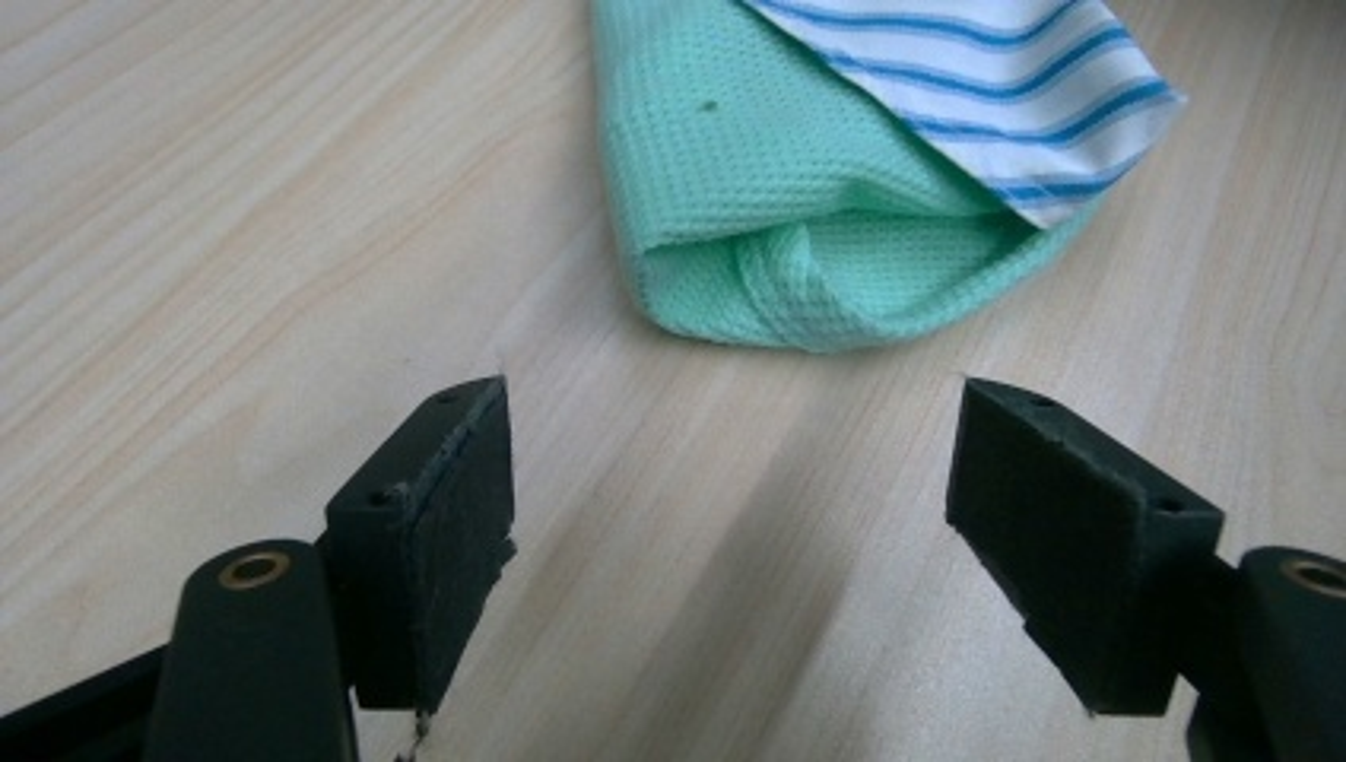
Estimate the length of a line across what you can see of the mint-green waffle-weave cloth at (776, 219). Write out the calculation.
Physical span: about 5.8 cm
Edges: (707, 337), (855, 85)
Apparent span = sqrt((855 - 707)^2 + (337 - 85)^2) = 292 px
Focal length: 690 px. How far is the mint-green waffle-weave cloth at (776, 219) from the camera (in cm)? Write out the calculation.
Depth = focal length * physical span / apparent span = 690 * 5.8 / 292 = 13.7 cm
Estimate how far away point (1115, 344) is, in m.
0.150
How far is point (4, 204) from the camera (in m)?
0.143
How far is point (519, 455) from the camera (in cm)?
13.1
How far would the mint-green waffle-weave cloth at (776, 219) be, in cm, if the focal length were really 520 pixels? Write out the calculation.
Depth = focal length * physical span / apparent span = 520 * 5.8 / 292 = 10.3 cm
